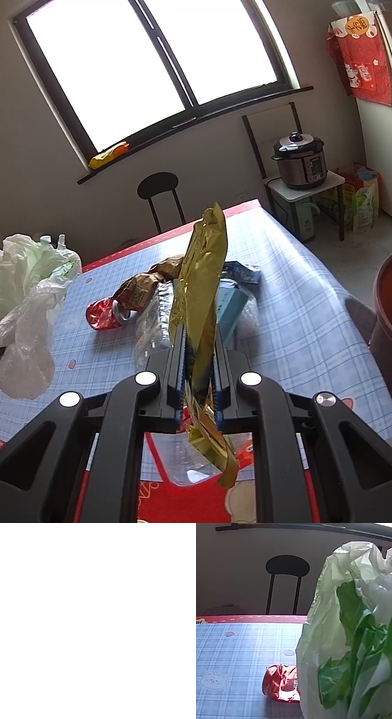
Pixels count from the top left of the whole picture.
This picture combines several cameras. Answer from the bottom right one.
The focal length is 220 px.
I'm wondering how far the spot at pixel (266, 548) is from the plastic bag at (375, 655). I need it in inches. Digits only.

52.8

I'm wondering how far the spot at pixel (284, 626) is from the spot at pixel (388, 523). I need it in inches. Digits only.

54.0

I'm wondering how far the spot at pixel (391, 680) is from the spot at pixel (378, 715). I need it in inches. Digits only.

0.6

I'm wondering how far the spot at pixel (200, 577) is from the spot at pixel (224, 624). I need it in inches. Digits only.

33.3

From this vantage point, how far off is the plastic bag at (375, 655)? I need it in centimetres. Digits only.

7.7

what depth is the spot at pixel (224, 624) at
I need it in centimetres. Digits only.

63.9

